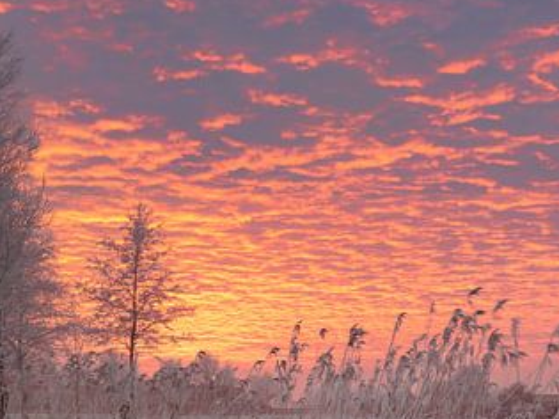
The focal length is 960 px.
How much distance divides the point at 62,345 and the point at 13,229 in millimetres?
3549

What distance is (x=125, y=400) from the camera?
10029 mm

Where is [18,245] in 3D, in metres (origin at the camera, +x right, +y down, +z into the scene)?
(-5.87, 0.83, 21.00)

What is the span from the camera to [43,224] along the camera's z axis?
74.0ft

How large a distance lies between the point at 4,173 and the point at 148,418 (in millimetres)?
13302

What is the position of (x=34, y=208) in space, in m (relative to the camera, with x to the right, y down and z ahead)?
(-5.76, -0.02, 21.98)

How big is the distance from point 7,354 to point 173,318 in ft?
34.7

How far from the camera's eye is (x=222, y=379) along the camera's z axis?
34.6 feet

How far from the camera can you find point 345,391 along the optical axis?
987 cm

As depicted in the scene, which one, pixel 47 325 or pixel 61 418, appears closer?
pixel 61 418

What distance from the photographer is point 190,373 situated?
33.9 ft

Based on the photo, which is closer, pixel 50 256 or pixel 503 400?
pixel 503 400

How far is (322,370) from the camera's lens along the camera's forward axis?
33.3ft

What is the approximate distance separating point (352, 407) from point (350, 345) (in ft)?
2.27

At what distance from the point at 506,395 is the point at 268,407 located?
7.95ft

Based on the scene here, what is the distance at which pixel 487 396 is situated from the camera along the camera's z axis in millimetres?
9846

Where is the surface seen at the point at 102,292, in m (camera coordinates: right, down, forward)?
(-5.69, 2.66, 30.28)

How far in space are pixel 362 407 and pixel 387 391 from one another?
12.4 inches

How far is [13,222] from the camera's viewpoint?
69.5 ft

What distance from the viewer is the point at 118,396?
10364mm

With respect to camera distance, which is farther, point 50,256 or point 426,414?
point 50,256
